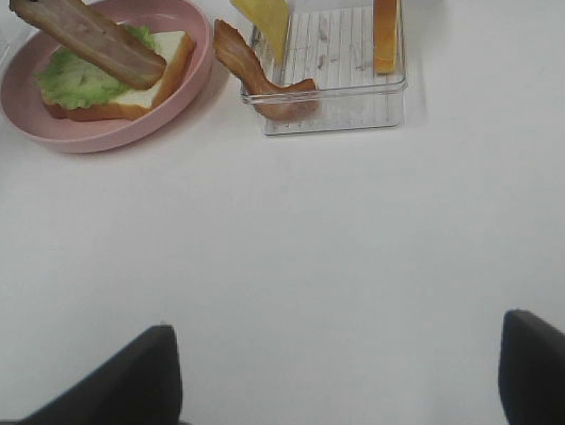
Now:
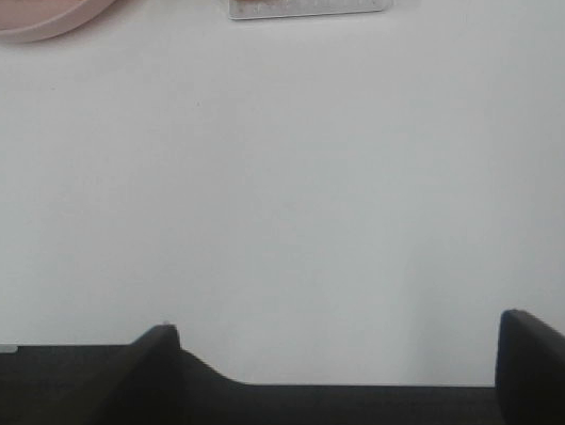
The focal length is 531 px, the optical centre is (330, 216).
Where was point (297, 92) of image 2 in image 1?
[320, 188]
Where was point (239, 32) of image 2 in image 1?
[271, 144]
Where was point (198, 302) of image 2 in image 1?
[210, 377]
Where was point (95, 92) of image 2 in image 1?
[139, 191]
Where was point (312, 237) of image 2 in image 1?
[330, 312]
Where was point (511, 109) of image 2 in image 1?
[517, 199]
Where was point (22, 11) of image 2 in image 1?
[88, 131]
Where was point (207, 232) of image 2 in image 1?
[226, 308]
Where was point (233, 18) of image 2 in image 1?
[267, 133]
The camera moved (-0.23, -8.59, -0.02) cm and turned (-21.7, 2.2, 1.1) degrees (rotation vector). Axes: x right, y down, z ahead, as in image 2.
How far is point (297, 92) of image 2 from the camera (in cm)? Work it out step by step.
In image 1: (320, 188)
Lens distortion: small
Corrected for the turn = (320, 188) rotated by (21.7, -2.2, -1.1) degrees = (295, -28)
Parallax in y = -28 - 92 = -120 px
Pixels from centre = -28 - 216 = -244 px
Depth = (focal length * move down - pixels from centre * move ahead) / parallax = (531 * (-8.59) - (-244) * (-0.02)) / (-120) = (-4561.29 - 4.88) / (-120) = -4566.17 / (-120) = 38.1 cm
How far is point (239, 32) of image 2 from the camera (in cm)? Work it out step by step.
In image 1: (271, 144)
Lens distortion: small
Corrected for the turn = (271, 144) rotated by (21.7, -2.2, -1.1) degrees = (237, -83)
Parallax in y = -83 - 32 = -115 px
Pixels from centre = -83 - 216 = -299 px
Depth = (focal length * move down - pixels from centre * move ahead) / parallax = (531 * (-8.59) - (-299) * (-0.02)) / (-115) = (-4561.29 - 5.98) / (-115) = -4567.27 / (-115) = 39.7 cm
